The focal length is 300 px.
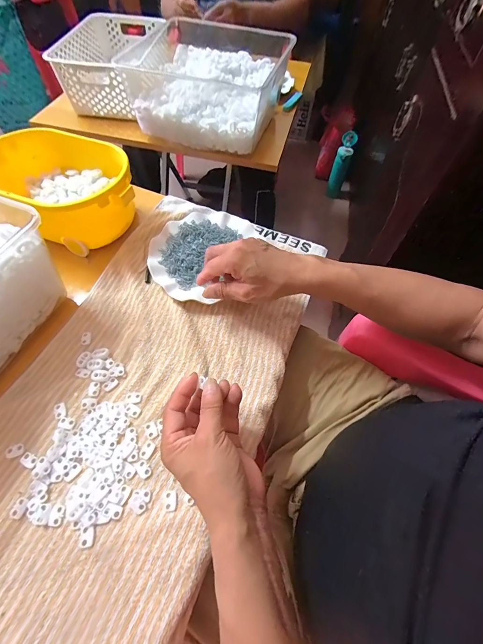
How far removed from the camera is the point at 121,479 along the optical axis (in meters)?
0.325

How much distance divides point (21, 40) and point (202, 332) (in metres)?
1.276

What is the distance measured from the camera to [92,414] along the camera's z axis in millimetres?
358

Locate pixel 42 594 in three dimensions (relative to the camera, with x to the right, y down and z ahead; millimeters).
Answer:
(-183, 251, 277)

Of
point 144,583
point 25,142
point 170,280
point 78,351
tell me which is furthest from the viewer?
point 25,142

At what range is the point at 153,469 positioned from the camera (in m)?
0.334

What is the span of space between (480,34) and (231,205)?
29.28 inches

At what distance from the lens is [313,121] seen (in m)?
1.584

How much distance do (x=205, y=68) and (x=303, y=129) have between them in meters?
1.115

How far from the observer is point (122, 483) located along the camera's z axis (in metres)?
0.324

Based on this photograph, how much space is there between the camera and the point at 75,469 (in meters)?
0.330

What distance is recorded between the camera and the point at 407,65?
0.851m

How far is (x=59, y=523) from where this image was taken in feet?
1.001

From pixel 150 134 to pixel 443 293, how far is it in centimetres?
66.9

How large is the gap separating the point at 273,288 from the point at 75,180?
0.412m

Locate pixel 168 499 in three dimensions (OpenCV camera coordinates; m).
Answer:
(-0.077, 0.187, 0.318)

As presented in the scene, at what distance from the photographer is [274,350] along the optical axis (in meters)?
0.413

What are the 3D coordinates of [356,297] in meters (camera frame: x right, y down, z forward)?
(0.146, -0.031, 0.382)

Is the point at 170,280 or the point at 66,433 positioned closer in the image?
the point at 66,433

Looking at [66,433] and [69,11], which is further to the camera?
[69,11]

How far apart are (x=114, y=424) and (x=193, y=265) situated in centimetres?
25.1

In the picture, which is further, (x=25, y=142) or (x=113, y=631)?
(x=25, y=142)

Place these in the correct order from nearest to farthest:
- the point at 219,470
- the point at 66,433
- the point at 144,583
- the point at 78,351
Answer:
the point at 219,470
the point at 144,583
the point at 66,433
the point at 78,351
